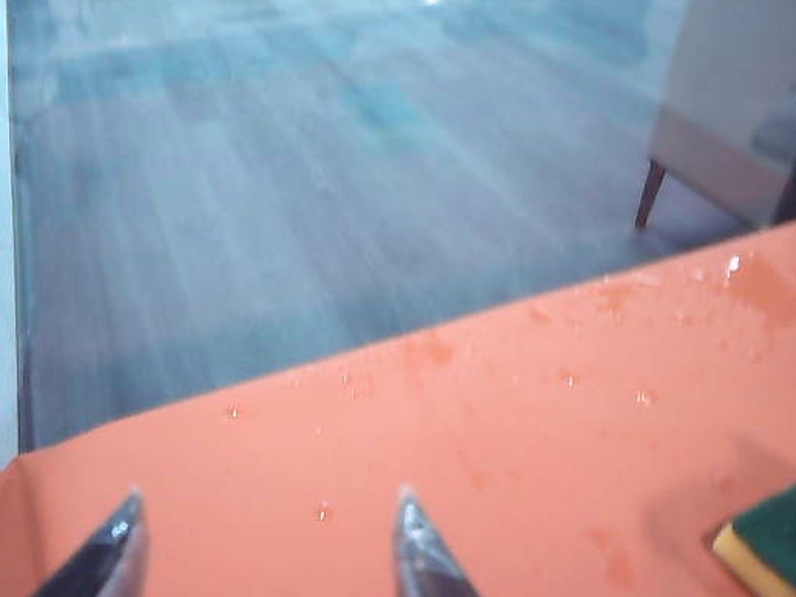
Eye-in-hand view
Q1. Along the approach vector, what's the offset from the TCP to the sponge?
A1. 17.6 centimeters.

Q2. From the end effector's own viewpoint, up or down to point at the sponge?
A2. Down.

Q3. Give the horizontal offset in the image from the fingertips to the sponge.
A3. Right 22.8 centimeters.

